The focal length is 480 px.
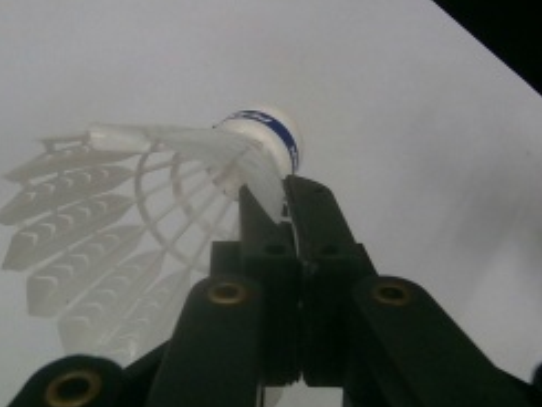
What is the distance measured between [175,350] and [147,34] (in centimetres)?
32.4

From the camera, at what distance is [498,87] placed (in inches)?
18.58

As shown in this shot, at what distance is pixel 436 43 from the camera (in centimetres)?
46.6

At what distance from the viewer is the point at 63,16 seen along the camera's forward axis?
32.0cm

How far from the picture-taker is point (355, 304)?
0.072 meters

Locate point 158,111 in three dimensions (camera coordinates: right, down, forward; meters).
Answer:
(-0.077, -0.062, 0.319)

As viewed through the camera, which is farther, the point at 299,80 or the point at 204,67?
the point at 299,80

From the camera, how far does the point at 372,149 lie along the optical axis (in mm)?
379

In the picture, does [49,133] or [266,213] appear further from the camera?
[49,133]

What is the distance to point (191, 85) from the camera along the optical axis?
1.108 ft

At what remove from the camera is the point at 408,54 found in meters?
0.443

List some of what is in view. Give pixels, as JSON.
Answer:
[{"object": "blue-banded cork", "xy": [268, 138]}]

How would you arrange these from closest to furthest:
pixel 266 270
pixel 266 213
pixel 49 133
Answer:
pixel 266 270, pixel 266 213, pixel 49 133

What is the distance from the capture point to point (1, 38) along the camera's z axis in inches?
11.60

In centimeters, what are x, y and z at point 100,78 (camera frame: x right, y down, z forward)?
(-11.5, -8.4, 31.1)

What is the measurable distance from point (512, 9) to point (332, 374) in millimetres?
628

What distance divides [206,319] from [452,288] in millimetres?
320

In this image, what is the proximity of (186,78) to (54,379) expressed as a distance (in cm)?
30.5
